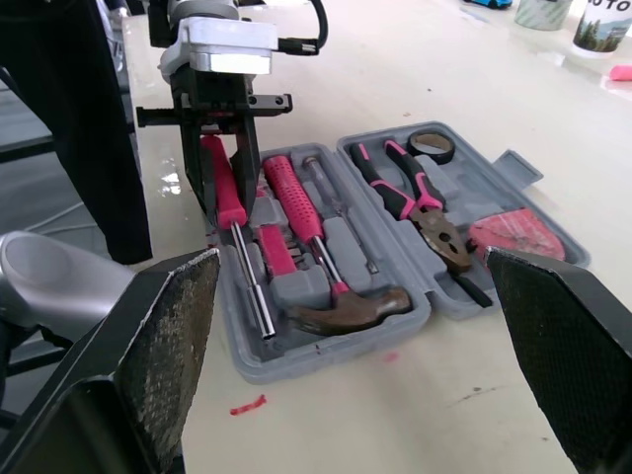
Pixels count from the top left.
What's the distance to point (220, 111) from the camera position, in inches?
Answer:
approx. 9.7 in
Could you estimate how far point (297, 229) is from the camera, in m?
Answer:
approx. 0.285 m
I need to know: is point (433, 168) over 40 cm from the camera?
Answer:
no
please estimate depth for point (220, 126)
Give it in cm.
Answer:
approx. 27.3 cm
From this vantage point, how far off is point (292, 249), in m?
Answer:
approx. 0.275 m
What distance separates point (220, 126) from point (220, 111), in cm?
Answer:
approx. 2.6 cm
